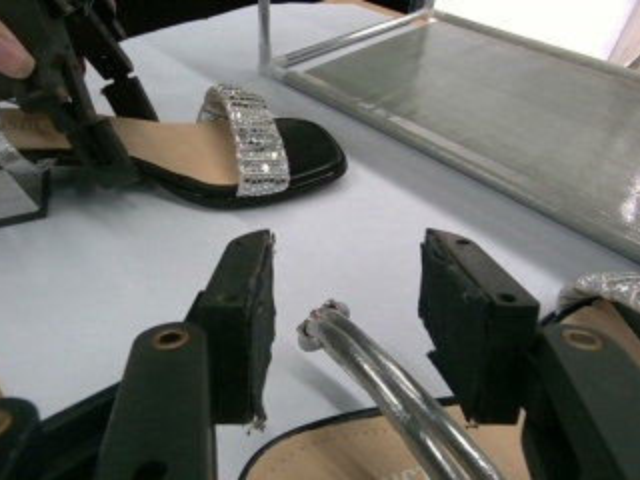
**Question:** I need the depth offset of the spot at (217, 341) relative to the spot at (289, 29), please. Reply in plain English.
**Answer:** -407 mm, approximately.

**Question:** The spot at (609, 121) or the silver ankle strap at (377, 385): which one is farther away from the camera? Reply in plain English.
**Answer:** The spot at (609, 121).

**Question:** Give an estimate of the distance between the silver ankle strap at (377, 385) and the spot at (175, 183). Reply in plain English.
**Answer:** ~200 mm

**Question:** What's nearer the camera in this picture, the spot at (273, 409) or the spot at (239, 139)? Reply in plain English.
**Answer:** Going with the spot at (273, 409).

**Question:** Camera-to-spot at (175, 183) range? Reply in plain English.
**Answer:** Roughly 263 mm.

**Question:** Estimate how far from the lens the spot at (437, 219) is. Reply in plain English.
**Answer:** Its depth is about 272 mm.

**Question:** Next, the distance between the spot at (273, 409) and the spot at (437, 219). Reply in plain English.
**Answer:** I'd say 153 mm.

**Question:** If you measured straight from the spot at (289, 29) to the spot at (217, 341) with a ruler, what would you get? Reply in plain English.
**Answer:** About 479 mm apart.

